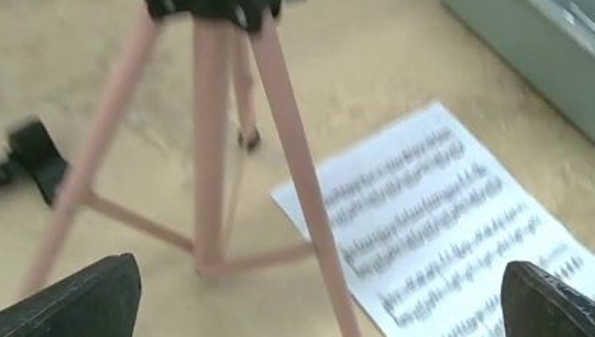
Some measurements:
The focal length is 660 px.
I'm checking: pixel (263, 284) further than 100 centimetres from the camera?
Nope
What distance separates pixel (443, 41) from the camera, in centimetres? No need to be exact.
The camera is 73 centimetres from pixel (443, 41).
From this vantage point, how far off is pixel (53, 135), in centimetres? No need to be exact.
Its depth is about 59 centimetres.
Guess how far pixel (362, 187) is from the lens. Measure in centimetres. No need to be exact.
About 60 centimetres from the camera.
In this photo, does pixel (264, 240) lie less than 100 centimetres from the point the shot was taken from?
Yep
